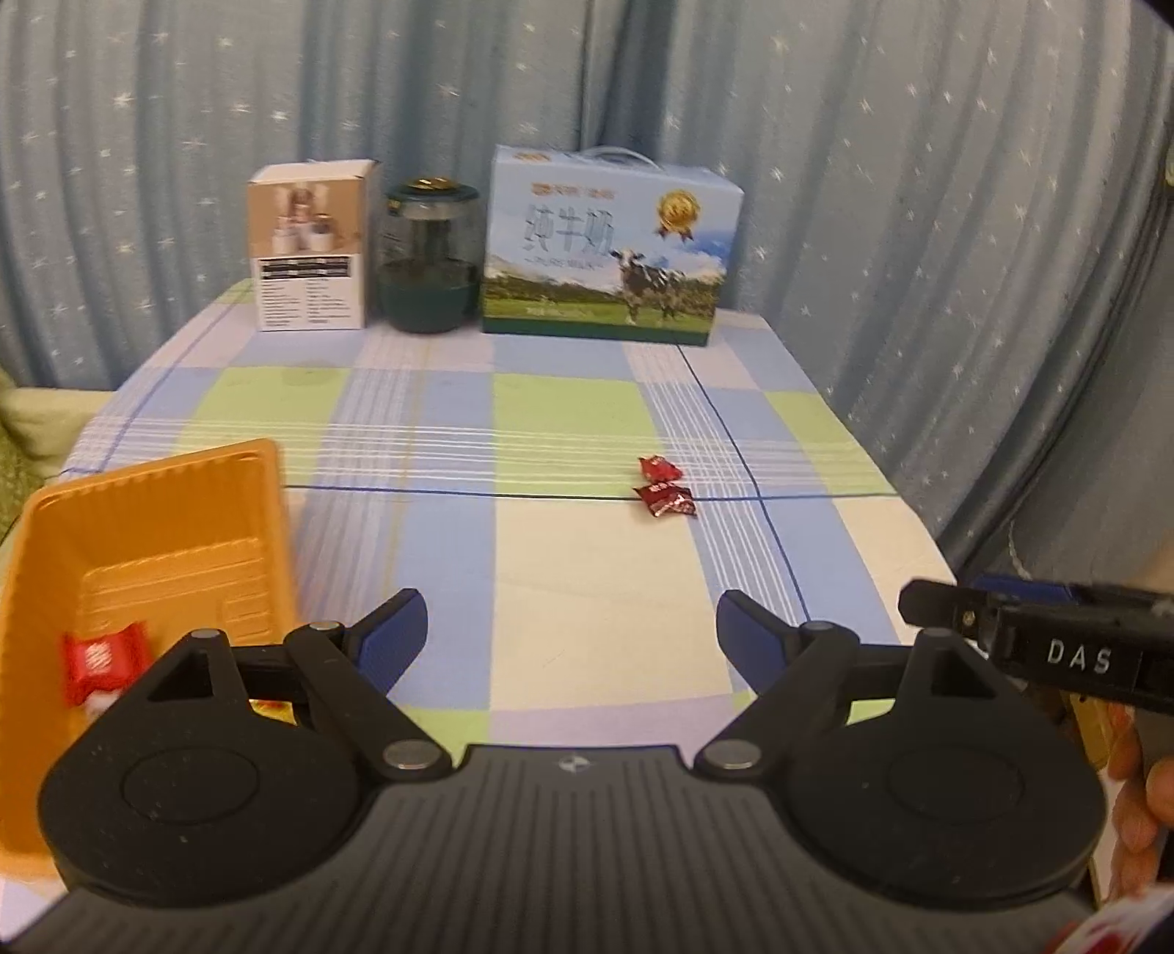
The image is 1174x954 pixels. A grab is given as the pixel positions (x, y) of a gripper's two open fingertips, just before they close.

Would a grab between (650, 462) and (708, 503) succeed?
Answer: No

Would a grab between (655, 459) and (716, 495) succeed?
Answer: No

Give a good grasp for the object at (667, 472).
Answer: [[608, 492], [712, 495]]

